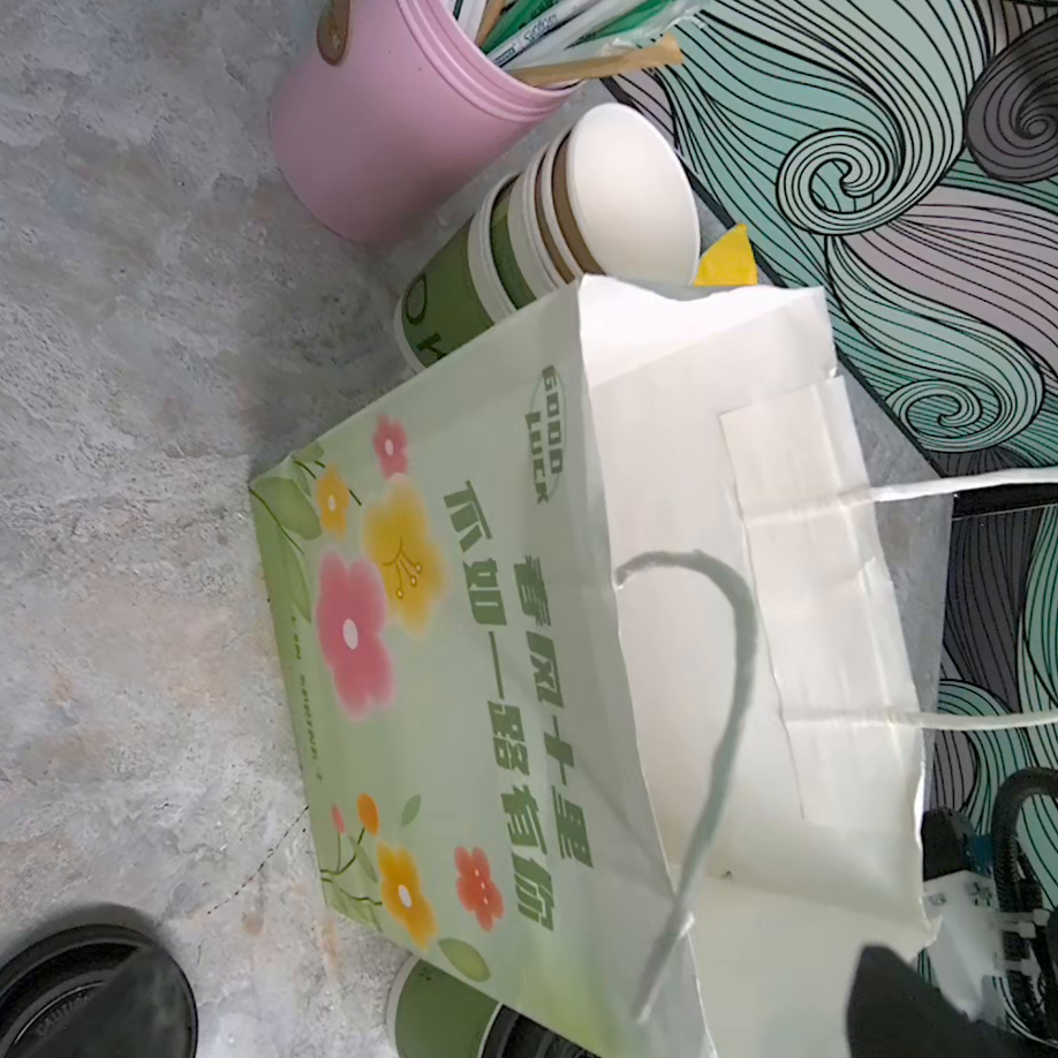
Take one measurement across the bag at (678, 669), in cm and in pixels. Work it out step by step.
Real size ~ 23.2 cm
Opposite edges: (499, 999), (840, 375)
Apparent size = sqrt((840 - 499)**2 + (999 - 375)**2) = 711 px
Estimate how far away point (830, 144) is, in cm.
67.2
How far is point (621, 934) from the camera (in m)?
0.207
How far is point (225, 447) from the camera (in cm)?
39.6
